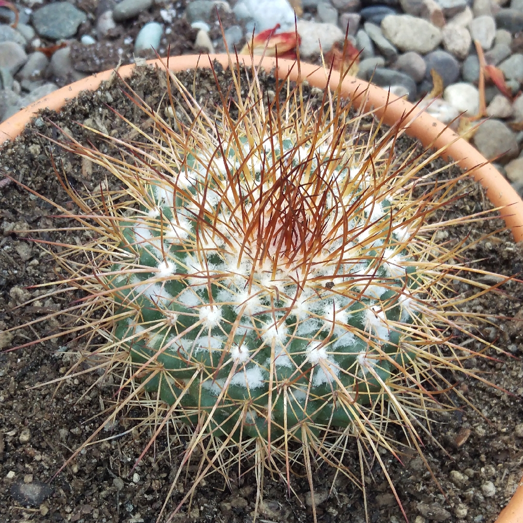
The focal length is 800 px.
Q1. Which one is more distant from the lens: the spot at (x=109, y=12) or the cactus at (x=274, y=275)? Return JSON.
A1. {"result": "spot at (x=109, y=12)"}

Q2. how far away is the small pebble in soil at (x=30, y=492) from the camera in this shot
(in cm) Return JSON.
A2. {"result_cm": 25.7}

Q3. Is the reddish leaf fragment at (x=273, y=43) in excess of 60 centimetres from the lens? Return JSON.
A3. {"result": false}

